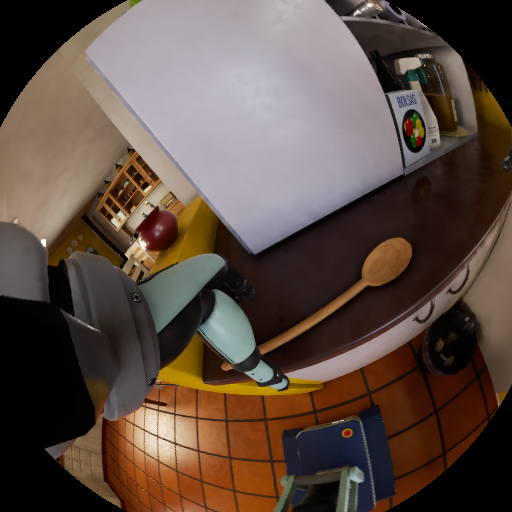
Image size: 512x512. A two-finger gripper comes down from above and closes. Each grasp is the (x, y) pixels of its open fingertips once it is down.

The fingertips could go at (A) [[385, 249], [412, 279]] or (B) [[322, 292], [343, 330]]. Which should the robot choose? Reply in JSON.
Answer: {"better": "B", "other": "finger_hits_object"}

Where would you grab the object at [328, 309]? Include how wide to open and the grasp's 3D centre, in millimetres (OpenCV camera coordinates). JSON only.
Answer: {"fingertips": [[337, 291], [351, 311]], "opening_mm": 33, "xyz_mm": [104, 53, 180]}

